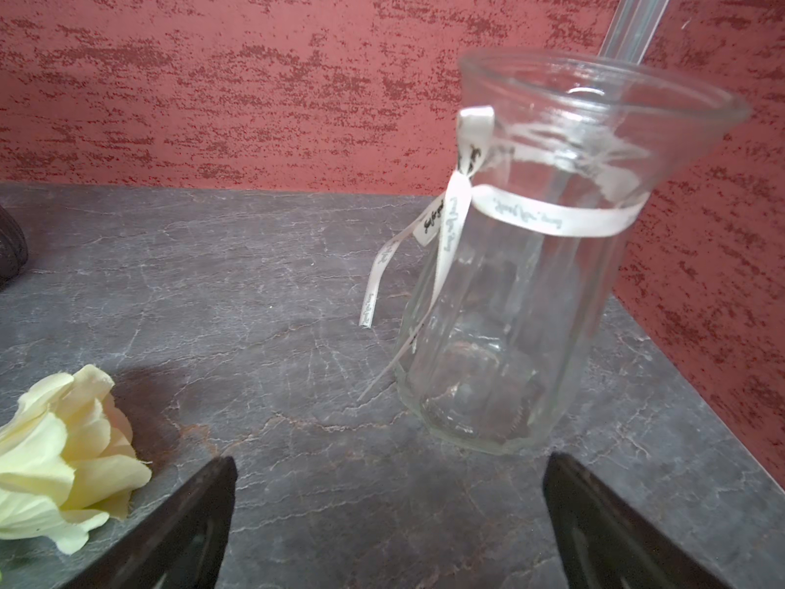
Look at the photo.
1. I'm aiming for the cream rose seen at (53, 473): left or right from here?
left
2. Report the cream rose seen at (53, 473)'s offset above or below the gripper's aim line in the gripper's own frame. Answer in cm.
down by 3.0 cm
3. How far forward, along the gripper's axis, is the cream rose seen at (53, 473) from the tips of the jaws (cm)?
about 2.1 cm
